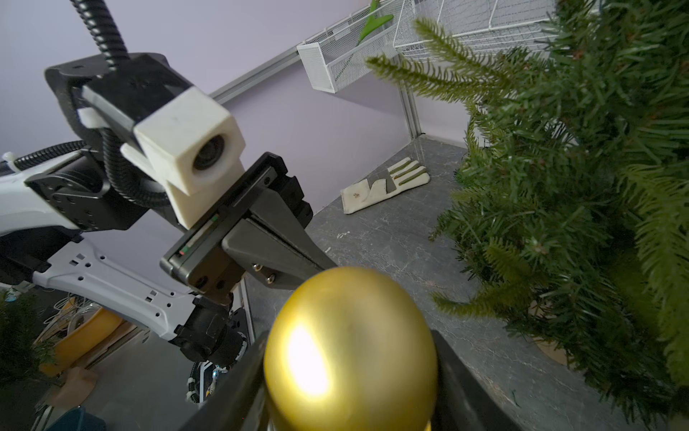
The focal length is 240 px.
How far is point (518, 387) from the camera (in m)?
0.305
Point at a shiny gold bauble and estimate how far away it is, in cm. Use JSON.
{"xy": [350, 362], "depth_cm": 6.3}
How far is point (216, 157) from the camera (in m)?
0.097
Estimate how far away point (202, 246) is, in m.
0.139
